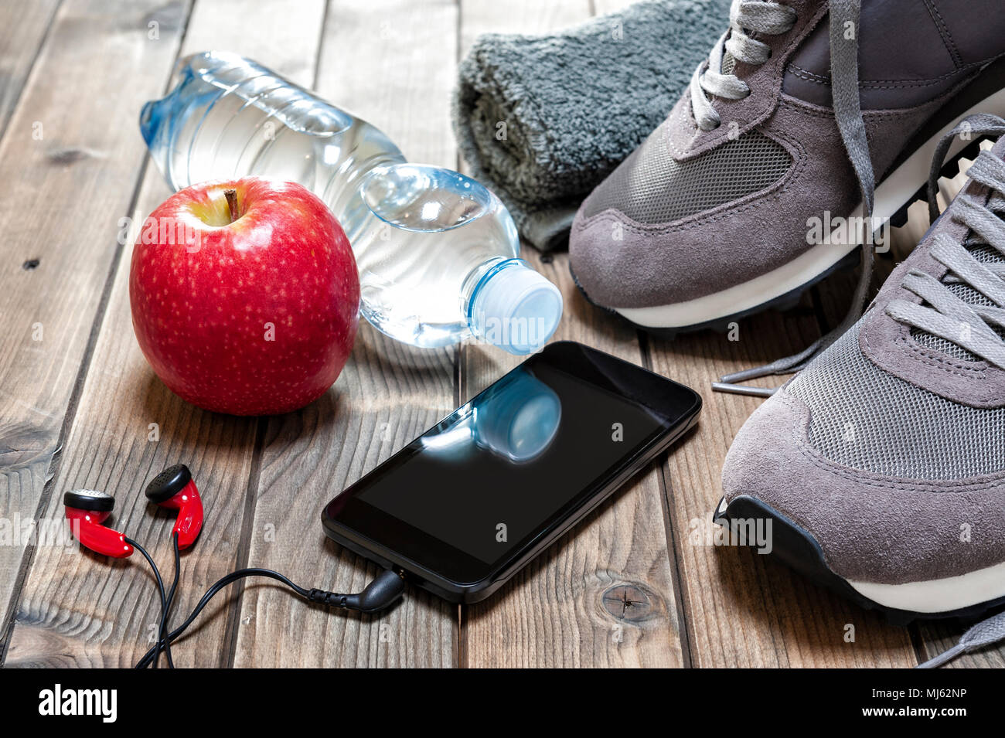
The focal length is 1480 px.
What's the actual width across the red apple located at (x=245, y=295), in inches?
3.1 in, roughly.

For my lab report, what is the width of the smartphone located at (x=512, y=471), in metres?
I'd put it at 0.052 m.

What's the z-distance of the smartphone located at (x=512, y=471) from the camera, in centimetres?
Looks like 47.5 cm.

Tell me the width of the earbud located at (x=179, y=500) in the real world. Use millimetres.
Around 14 mm, I'd say.

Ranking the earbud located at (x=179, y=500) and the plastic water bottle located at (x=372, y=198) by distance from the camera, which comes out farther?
Farther: the plastic water bottle

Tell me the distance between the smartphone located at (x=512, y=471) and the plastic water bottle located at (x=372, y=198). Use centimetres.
Approximately 12.9 cm.

